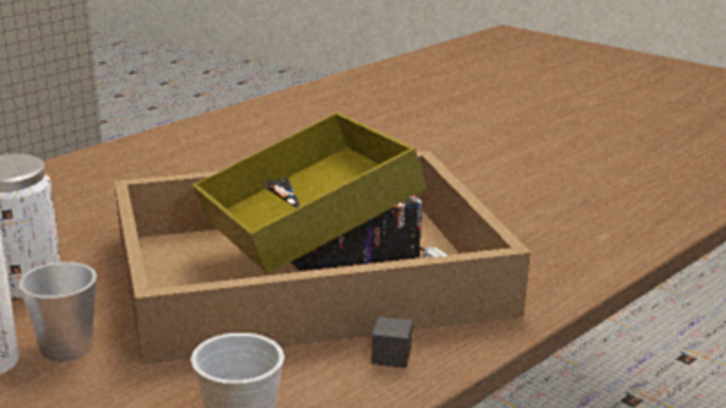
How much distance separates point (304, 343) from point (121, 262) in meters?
0.285

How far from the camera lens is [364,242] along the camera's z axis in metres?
1.116

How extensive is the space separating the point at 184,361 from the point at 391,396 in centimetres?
20.7

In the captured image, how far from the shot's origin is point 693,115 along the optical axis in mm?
1673

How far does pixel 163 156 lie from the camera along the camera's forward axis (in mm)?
1481

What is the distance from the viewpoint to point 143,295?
0.935 metres

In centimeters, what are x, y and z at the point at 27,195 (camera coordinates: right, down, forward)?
(-35.3, -1.0, 102.8)

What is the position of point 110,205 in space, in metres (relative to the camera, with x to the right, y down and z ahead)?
(-0.336, 0.002, 1.311)

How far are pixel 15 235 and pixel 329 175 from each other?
0.361 metres

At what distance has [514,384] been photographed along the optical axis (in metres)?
2.618

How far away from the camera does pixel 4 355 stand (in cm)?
93.6

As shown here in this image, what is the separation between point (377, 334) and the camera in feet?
3.148

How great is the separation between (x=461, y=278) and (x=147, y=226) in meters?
0.412

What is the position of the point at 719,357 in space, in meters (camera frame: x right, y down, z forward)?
(0.944, 0.412, 2.766)

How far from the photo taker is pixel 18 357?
96.4 cm

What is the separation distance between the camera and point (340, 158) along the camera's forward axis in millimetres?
1200
